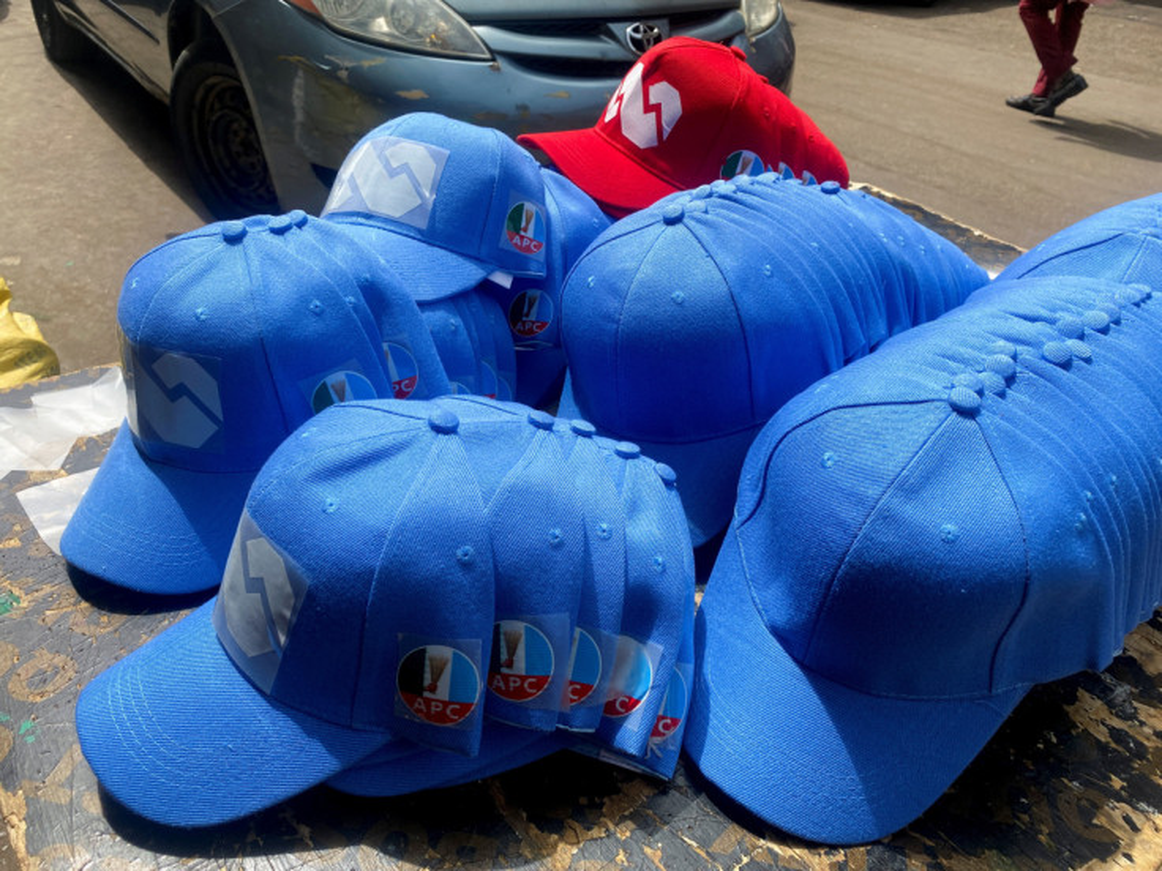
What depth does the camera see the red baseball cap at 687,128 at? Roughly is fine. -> roughly 113 cm
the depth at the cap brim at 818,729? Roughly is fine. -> roughly 84 cm
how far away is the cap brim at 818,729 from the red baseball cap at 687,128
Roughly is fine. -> roughly 50 cm
